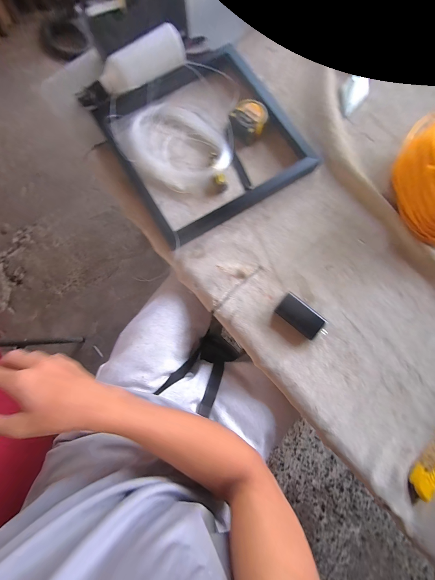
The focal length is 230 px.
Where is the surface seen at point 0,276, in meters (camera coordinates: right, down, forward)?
(-1.183, -0.076, 1.268)

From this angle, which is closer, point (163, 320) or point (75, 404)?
point (75, 404)

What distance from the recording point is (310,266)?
0.441m

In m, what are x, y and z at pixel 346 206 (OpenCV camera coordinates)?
(0.252, -0.162, 0.452)

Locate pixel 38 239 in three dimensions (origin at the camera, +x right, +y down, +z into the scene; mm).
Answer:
(-988, -279, 1281)

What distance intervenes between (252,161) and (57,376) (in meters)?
0.498

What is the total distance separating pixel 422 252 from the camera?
1.439ft

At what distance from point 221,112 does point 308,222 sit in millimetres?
302

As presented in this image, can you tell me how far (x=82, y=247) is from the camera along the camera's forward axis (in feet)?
4.193

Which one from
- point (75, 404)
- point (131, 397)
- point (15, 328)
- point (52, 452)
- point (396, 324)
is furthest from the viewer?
point (15, 328)

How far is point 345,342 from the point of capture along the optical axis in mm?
414

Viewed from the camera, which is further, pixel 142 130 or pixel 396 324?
pixel 142 130

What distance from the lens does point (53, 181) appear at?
134.6cm

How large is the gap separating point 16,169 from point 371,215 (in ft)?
5.924

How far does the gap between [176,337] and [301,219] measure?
33.5 centimetres

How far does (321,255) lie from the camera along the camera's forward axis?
44.4cm

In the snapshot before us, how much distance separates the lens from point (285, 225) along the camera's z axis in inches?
17.90

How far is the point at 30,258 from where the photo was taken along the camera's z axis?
1.263 m

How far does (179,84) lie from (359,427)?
0.737 m

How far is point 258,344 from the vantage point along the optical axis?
0.415 metres

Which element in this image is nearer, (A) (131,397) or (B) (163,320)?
(A) (131,397)

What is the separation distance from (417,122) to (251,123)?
13.89 inches

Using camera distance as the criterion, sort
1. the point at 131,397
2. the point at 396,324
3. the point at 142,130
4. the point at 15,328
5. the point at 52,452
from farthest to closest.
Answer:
the point at 15,328 → the point at 142,130 → the point at 396,324 → the point at 52,452 → the point at 131,397
